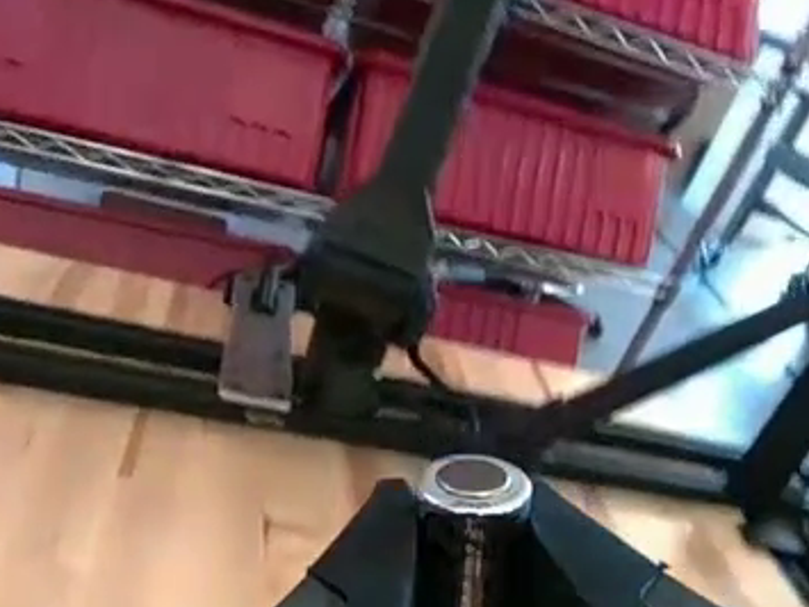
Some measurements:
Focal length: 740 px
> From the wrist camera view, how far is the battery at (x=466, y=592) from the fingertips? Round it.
I estimate 0.02 meters.
